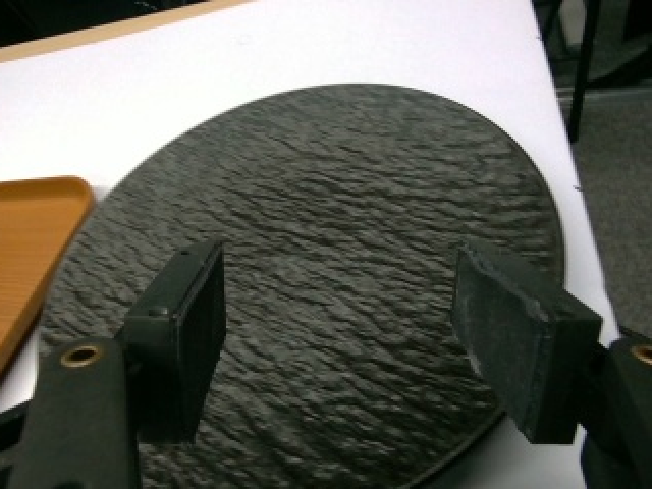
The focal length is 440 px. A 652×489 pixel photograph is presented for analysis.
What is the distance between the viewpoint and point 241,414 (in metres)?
0.146

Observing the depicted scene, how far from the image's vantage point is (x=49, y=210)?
10.37 inches

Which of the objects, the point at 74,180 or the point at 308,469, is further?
the point at 74,180

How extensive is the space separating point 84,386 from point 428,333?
0.113 meters

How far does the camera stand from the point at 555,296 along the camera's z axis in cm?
7.4

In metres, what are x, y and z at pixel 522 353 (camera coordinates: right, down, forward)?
(0.032, 0.018, 0.074)

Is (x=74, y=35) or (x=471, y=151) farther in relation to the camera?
(x=74, y=35)

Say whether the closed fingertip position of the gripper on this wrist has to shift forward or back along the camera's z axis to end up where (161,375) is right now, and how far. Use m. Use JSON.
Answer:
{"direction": "back", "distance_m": 0.041}

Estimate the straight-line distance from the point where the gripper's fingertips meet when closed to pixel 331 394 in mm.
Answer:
51

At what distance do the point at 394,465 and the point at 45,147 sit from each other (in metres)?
0.336

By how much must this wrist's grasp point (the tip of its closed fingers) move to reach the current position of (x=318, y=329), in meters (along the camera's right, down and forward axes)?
(-0.006, 0.022, 0.049)

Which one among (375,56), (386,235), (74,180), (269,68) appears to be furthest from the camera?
(269,68)

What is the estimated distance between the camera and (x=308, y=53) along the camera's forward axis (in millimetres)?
316

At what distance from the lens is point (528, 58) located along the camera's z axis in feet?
0.836

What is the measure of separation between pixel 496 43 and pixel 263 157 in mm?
159

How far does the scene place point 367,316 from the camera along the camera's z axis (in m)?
0.160

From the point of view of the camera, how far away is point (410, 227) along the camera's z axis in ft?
0.594

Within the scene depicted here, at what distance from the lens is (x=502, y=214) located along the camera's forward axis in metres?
0.167

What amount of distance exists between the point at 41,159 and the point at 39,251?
4.36 inches

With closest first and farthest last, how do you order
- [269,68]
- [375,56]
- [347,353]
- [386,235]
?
[347,353] → [386,235] → [375,56] → [269,68]

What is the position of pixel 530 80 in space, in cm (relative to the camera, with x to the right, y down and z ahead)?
(10.9, -8.8, 24.2)

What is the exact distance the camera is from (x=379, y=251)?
178 millimetres

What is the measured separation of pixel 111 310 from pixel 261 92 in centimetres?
18.0

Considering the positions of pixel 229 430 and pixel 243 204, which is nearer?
pixel 229 430

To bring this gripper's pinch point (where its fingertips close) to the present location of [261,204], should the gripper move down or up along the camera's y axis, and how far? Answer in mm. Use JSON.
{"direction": "up", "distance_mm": 28}

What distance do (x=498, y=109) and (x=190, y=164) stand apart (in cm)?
16.5

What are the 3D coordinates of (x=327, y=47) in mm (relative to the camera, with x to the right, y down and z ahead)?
(0, -140, 315)
